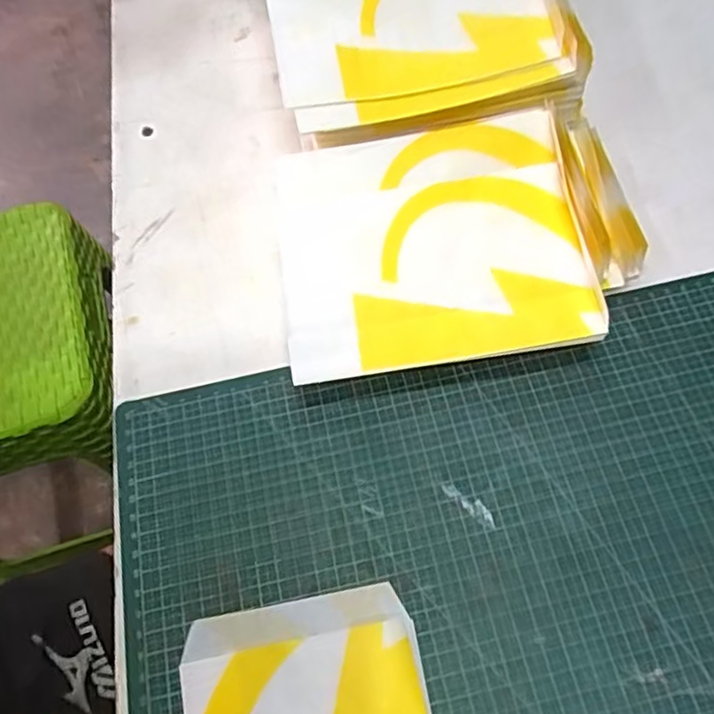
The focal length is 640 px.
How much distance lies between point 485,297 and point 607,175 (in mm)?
129

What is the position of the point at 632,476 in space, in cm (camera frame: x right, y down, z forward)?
(14.8, 6.4, 34.2)

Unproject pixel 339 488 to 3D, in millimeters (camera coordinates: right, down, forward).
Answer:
(-9, 72, 347)

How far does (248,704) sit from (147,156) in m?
0.371

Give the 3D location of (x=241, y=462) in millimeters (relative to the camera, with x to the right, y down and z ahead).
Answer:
(-65, 59, 356)

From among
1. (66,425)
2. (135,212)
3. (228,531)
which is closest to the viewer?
(228,531)

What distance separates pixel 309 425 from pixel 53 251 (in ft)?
1.576

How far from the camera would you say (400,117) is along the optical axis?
400 millimetres

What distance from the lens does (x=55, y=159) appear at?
1362mm

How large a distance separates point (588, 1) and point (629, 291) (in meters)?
0.265

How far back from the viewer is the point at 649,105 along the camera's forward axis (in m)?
0.462

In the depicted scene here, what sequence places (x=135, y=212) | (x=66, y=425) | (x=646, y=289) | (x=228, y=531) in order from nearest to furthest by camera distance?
(x=228, y=531), (x=646, y=289), (x=135, y=212), (x=66, y=425)

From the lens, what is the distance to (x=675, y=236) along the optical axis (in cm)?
41.2

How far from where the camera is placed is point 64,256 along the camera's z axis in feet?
2.286

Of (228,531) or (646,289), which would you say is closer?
(228,531)

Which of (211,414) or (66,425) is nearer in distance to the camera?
(211,414)

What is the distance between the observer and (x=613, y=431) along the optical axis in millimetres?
355

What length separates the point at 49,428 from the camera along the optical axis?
0.607 meters

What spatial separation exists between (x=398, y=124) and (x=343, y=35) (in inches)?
3.11

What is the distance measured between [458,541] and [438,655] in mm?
55

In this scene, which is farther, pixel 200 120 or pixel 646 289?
pixel 200 120

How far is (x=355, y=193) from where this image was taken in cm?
39.1

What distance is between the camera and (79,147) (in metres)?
1.361
